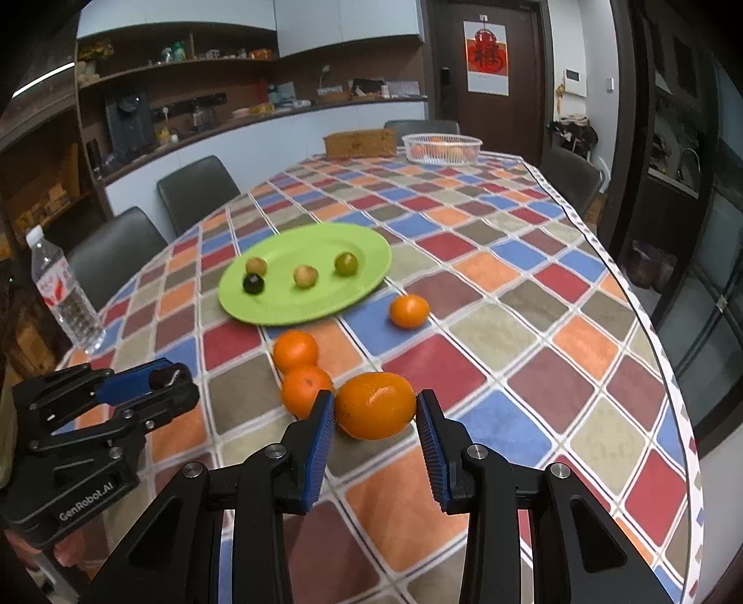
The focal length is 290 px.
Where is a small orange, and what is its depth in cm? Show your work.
Location: (303, 382)
Endpoints: (285, 406), (322, 369)
Size in the image = sqrt((322 - 285)^2 + (406 - 369)^2) = 52 px
Physical size: about 3.8 cm
Depth = focal length * physical size / size in the image = 290 * 3.8 / 52 = 21.2 cm
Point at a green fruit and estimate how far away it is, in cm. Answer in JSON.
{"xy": [347, 263], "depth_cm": 32.2}
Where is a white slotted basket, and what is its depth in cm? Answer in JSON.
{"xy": [439, 149], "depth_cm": 72.7}
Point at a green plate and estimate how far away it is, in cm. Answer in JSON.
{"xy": [316, 246], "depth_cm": 39.5}
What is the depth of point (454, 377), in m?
0.22
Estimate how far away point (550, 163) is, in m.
0.64
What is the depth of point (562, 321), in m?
0.26
